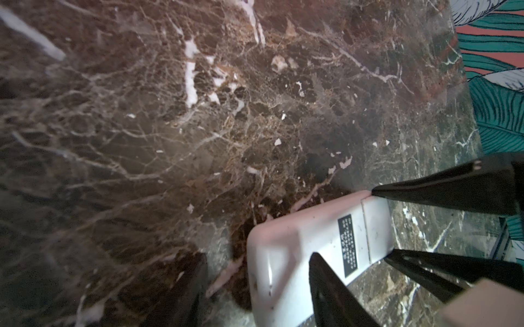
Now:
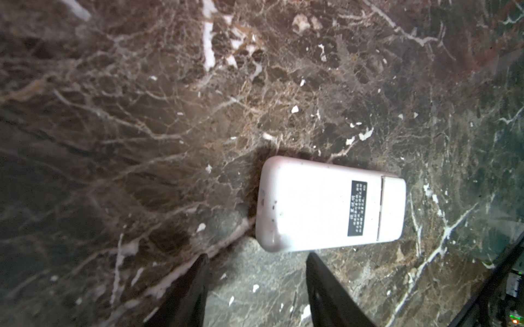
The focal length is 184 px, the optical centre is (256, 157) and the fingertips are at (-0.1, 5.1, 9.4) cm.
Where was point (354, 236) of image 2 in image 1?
[351, 274]
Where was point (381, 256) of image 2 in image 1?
[373, 287]
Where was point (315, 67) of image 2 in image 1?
[294, 102]
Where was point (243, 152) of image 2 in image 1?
[227, 188]
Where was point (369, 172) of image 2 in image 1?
[350, 199]
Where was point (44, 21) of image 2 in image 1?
[10, 60]
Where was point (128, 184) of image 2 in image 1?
[95, 234]
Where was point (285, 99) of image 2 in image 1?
[268, 132]
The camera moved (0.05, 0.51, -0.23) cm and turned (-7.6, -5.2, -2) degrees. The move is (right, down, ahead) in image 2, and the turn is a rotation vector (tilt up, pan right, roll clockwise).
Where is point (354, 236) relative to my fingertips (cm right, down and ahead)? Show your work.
Same point in image 1: (351, 274)
Lens distortion: small, but non-square pixels can throw off triangulation
Estimated depth ≈ 13.2 cm
Right of the camera ≈ 7.1 cm
Down from the camera ≈ 5.3 cm
From the fingertips = (right, down, depth) - fingertips = (7.1, 5.3, 13.2) - (-0.1, 5.1, 9.4) = (7.2, 0.2, 3.8) cm
Would the fingertips close on that exact spot? no
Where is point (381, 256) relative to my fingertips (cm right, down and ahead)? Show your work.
Same point in image 1: (373, 287)
Lens distortion: small
With the camera's turn undone = (373, 287) rotated by (7.6, 5.2, 2) degrees = (383, 264)
Parallax in y = 264 - 256 = 8 px, too small to triangulate
Estimated depth ≈ 17.6 cm
Right of the camera ≈ 12.1 cm
Down from the camera ≈ 8.9 cm
From the fingertips = (right, down, depth) - fingertips = (12.1, 8.9, 17.6) - (-0.1, 5.1, 9.4) = (12.2, 3.8, 8.2) cm
Would the fingertips close on that exact spot? no
